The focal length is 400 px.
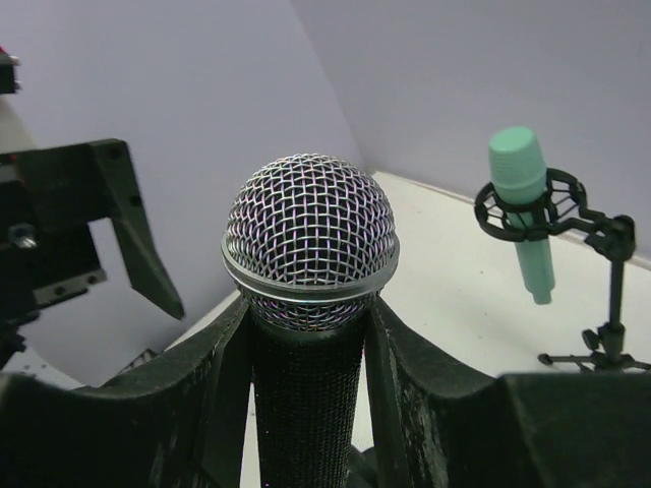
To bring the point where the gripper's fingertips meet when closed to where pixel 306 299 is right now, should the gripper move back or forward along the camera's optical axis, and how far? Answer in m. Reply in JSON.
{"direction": "back", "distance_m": 0.047}

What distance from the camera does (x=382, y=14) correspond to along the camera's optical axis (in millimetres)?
684

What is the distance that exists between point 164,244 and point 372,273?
2.850ft

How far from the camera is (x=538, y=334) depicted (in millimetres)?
597

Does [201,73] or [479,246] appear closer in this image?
[479,246]

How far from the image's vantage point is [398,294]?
30.13 inches

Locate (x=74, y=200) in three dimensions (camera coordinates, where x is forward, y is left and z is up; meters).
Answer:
(0.252, 0.162, 0.029)

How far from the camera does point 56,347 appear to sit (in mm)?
839

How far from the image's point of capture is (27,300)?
0.797 feet

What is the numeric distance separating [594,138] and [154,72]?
0.759m

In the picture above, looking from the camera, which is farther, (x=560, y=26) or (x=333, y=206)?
(x=560, y=26)

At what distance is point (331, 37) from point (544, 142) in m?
0.491

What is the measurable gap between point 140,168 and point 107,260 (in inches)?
8.22

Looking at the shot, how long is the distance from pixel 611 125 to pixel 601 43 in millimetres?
110

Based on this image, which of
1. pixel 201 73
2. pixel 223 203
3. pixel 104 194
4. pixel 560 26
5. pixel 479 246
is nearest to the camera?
pixel 104 194

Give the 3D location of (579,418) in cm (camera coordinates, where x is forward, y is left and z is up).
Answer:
(3.2, -2.0, -1.4)

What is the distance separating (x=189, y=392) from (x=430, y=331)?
2.143 ft

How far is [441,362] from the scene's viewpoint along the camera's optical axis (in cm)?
8.1

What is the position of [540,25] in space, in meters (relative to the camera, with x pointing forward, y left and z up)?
(0.492, -0.265, 0.275)

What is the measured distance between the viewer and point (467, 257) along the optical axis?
75.5 cm

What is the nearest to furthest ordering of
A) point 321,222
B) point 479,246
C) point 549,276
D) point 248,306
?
1. point 321,222
2. point 248,306
3. point 549,276
4. point 479,246

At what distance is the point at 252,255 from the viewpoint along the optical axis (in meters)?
0.104

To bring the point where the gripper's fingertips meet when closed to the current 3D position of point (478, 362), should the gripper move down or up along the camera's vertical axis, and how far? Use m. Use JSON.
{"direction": "down", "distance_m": 0.158}

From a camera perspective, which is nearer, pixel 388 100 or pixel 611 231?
pixel 611 231

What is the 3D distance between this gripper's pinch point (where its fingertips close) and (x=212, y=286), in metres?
0.890

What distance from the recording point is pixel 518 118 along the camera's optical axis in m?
0.619

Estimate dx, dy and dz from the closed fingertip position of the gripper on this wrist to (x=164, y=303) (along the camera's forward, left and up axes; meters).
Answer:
(0.098, 0.096, -0.016)
